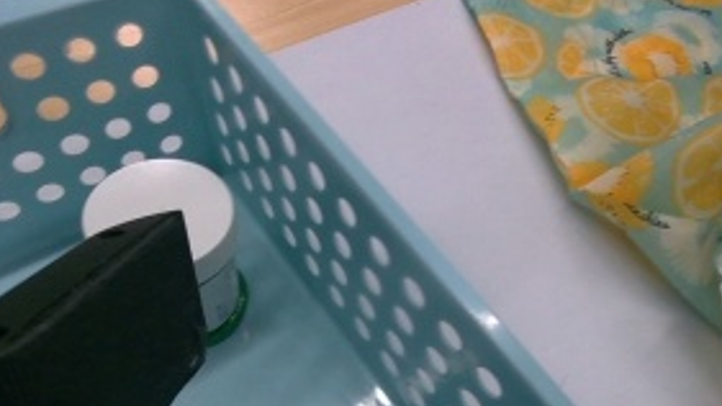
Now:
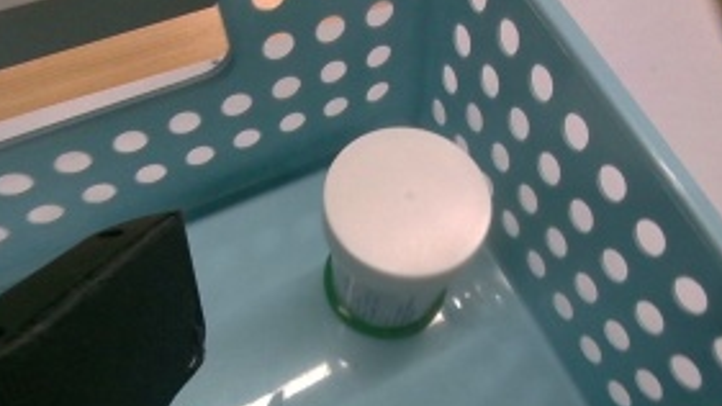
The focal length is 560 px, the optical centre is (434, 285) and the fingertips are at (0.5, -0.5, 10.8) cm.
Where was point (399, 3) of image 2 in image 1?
[162, 67]
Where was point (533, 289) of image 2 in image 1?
[317, 287]
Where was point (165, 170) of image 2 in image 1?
out of view
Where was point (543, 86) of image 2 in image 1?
[262, 112]
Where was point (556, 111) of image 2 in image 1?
[275, 130]
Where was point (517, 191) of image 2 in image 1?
[282, 205]
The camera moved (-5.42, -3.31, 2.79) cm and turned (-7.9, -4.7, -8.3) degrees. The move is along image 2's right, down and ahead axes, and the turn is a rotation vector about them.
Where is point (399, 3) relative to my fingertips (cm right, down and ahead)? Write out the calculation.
In image 1: (162, 67)
Lens distortion: small
Without the rotation = (162, 67) rotated by (7.9, 4.7, 8.3) degrees = (240, -54)
Shift in x = 240 − 399 = -159 px
Pixels from centre = 240 − 434 = -194 px
Depth = (focal length × move right − pixels from centre × move ahead) ÷ shift = (560 × (-5.42) − (-194) × 2.79) ÷ (-159) = (-3035.2 − (-541.26)) ÷ (-159) = -2493.94 ÷ (-159) = 15.7 cm
Right of the camera = (x − centre x) × depth ÷ focal length = (399 − 434) × 15.7 ÷ 560 = -1.0 cm
Down from the camera = (y − centre y) × depth ÷ focal length = (3 − 285) × 15.7 ÷ 560 = -7.9 cm
Offset = (right, down, depth) − fingertips = (-1.0, -7.9, 15.7) − (0.5, -0.5, 10.8) = (-1.5, -7.4, 4.9) cm
Between the fingers? no
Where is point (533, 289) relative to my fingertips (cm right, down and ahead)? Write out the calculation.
In image 1: (317, 287)
Lens distortion: small
Without the rotation = (317, 287) rotated by (7.9, 4.7, 8.3) degrees = (370, 196)
Shift in x = 370 − 533 = -163 px
Pixels from centre = 370 − 434 = -64 px
Depth = (focal length × move right − pixels from centre × move ahead) ÷ shift = (560 × (-5.42) − (-64) × 2.79) ÷ (-163) = (-3035.2 − (-178.56)) ÷ (-163) = -2856.64 ÷ (-163) = 17.5 cm
Right of the camera = (x − centre x) × depth ÷ focal length = (533 − 434) × 17.5 ÷ 560 = 3.1 cm
Down from the camera = (y − centre y) × depth ÷ focal length = (289 − 285) × 17.5 ÷ 560 = 0.1 cm
Offset = (right, down, depth) − fingertips = (3.1, 0.1, 17.5) − (0.5, -0.5, 10.8) = (2.6, 0.6, 6.7) cm
Between the fingers? no
